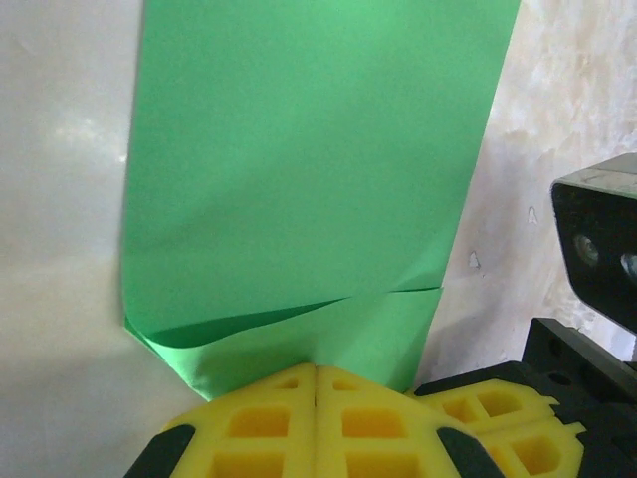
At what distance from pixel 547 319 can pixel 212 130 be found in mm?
141

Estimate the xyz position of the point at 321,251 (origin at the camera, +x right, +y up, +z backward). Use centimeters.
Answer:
(0.2, -0.2, -8.7)

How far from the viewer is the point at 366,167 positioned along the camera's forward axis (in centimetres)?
9.0

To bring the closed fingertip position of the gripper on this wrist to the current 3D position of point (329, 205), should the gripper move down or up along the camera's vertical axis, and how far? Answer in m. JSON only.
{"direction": "up", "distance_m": 0.042}

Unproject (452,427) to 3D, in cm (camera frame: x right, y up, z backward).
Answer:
(2.3, -3.1, -6.4)

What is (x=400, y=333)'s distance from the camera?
4.67 inches

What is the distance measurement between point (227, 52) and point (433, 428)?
69 millimetres

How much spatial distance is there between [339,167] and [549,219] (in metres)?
0.154

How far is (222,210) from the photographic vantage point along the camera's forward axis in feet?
0.220

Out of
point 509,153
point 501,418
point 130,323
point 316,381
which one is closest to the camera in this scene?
point 130,323

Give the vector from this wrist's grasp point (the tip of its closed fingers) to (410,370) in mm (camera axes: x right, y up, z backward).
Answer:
(32, -8, -36)

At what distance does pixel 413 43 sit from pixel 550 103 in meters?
0.097

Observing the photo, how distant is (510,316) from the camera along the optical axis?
188mm

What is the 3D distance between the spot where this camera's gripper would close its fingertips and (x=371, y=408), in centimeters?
2.5

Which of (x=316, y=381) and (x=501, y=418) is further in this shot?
(x=501, y=418)

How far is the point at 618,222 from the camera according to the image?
0.305 feet

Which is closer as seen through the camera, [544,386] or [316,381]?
[316,381]

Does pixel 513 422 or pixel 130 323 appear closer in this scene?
pixel 130 323

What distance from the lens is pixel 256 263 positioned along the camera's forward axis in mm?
75

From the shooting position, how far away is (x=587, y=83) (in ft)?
0.583

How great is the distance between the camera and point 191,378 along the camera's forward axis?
0.228 feet

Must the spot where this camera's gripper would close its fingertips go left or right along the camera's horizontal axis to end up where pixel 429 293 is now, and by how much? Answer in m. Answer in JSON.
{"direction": "right", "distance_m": 0.037}

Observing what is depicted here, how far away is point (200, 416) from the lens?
67 millimetres

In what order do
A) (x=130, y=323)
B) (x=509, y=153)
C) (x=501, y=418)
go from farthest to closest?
(x=509, y=153) > (x=501, y=418) > (x=130, y=323)

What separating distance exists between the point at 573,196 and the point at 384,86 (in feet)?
0.200

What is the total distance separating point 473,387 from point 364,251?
61 mm

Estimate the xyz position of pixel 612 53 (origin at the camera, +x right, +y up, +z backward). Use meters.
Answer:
(0.149, 0.094, -0.193)
